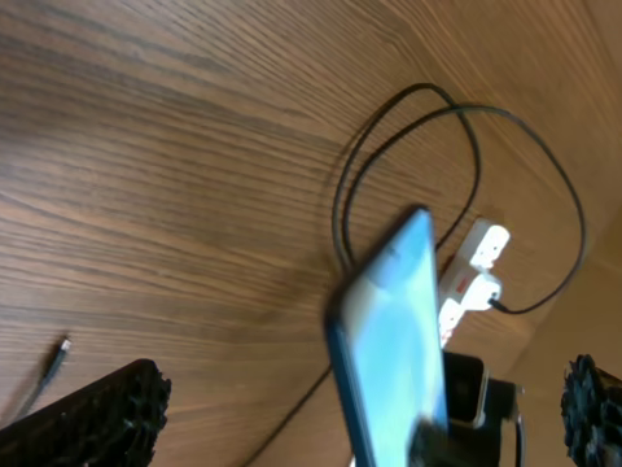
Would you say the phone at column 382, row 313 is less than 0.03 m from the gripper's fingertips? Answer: No
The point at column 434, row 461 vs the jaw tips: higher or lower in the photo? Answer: Lower
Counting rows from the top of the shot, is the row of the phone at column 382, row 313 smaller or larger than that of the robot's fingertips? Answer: Smaller
